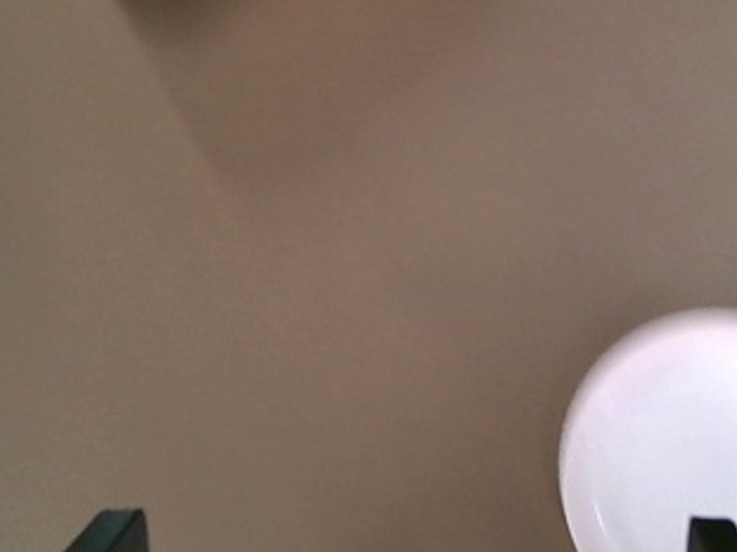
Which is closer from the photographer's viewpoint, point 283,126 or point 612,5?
point 612,5

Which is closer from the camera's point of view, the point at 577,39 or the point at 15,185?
the point at 577,39

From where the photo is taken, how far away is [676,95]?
533 millimetres

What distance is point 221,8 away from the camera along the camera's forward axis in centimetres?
68.5

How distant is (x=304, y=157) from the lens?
25.43 inches

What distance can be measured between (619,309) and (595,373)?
0.135 ft

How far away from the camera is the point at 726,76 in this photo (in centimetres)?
52.0

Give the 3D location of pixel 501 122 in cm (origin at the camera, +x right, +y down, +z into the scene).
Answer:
(8.6, -9.9, 58.2)

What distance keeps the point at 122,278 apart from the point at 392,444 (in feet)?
0.810

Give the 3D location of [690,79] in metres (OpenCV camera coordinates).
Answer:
(0.195, -0.119, 0.529)

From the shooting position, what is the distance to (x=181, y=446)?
67.4 cm

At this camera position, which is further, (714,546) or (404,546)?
(404,546)

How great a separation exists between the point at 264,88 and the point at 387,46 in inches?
3.89

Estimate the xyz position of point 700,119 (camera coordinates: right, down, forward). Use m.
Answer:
(0.199, -0.093, 0.526)

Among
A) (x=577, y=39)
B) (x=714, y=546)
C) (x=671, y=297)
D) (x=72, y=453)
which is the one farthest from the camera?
(x=72, y=453)

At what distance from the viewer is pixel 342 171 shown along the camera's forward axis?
63.2 cm

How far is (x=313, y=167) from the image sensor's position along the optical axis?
64.1 centimetres

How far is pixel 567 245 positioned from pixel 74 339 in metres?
0.383

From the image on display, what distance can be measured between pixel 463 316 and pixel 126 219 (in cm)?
27.8

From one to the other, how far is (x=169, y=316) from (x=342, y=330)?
14.0cm

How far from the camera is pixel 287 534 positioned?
0.632m

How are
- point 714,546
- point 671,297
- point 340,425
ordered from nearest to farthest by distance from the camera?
1. point 714,546
2. point 671,297
3. point 340,425

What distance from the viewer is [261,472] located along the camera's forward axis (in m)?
0.644
